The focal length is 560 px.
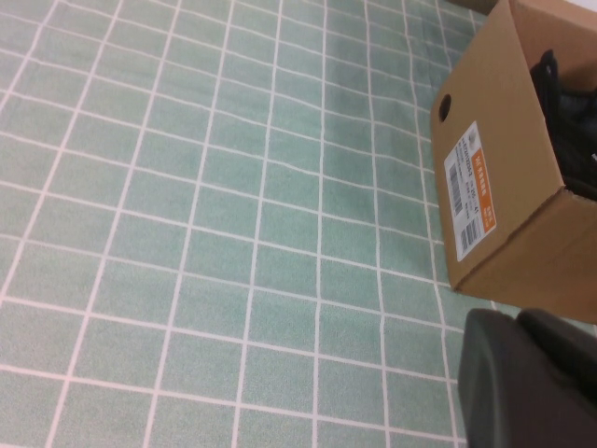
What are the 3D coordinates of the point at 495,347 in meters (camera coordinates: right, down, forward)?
(0.033, 0.019, 0.092)

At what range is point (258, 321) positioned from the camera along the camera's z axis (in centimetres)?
36.0

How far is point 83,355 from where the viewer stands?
1.041 feet

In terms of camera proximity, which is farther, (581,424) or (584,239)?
(584,239)

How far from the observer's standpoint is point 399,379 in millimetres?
366

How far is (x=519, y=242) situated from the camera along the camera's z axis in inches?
14.41

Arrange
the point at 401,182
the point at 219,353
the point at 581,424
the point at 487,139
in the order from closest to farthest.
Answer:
the point at 581,424 → the point at 219,353 → the point at 487,139 → the point at 401,182

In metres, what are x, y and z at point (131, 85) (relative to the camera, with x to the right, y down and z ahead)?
(-0.129, -0.115, 0.445)

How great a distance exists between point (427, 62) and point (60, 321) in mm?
441

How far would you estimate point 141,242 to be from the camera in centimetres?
36.9

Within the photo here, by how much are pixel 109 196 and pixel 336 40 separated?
295 millimetres

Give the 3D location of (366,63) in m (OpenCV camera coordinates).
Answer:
(0.069, -0.166, 0.554)

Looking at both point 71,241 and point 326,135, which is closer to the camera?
point 71,241

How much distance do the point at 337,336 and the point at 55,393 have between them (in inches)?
6.70

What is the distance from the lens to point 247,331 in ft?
1.161

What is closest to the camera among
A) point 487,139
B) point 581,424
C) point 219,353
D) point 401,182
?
point 581,424

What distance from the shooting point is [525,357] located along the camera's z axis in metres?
0.089

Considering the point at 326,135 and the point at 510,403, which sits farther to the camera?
the point at 326,135

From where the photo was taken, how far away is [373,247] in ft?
1.389

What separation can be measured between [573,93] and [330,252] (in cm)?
26.0

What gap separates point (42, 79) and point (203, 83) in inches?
4.80

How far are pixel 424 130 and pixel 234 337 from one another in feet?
0.927

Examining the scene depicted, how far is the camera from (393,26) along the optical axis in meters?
0.607
